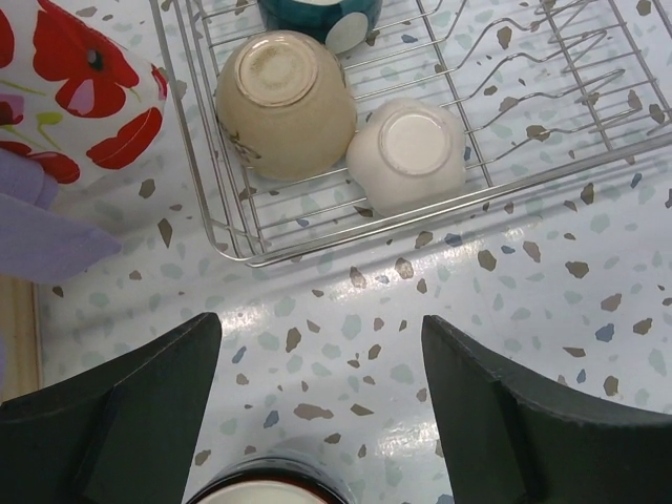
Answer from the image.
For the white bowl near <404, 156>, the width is 0.090 m.
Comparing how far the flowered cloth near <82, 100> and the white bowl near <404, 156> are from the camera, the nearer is the flowered cloth.
